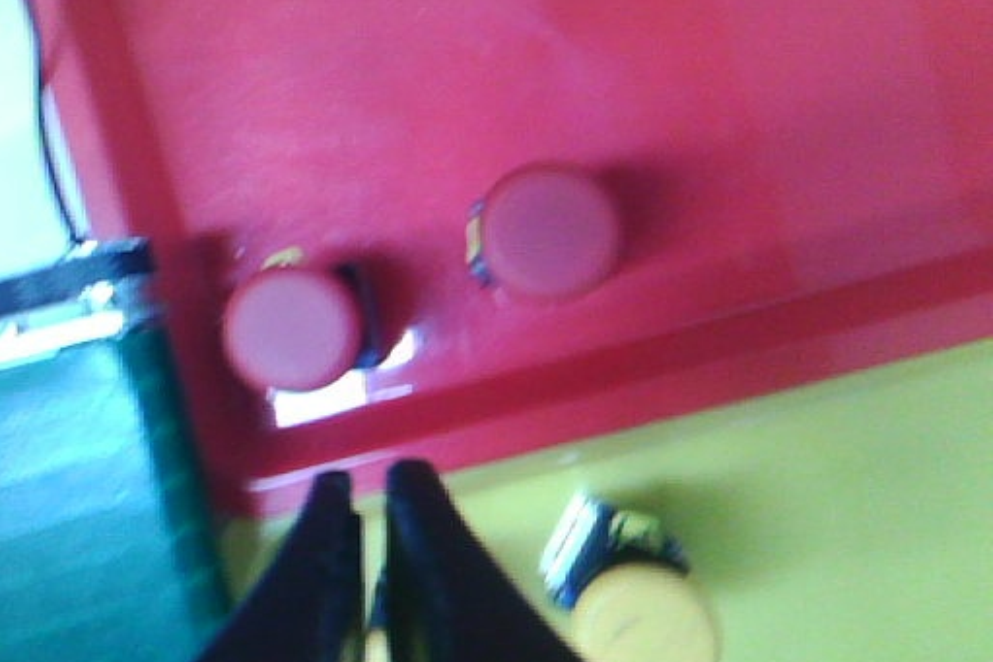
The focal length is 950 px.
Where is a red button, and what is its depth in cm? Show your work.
Pixel: (290, 321)
Opposite edges: (224, 328), (360, 328)
Size in the image = 360 − 224 = 136 px
True size ≈ 3.7 cm
Depth = focal length × true size / size in the image = 950 × 3.7 / 136 = 25.8 cm
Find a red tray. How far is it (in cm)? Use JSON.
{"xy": [313, 35], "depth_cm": 33.4}
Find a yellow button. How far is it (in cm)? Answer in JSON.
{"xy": [646, 631], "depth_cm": 25.0}
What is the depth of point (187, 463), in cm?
27.6
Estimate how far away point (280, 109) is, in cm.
33.5
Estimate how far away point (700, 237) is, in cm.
32.0
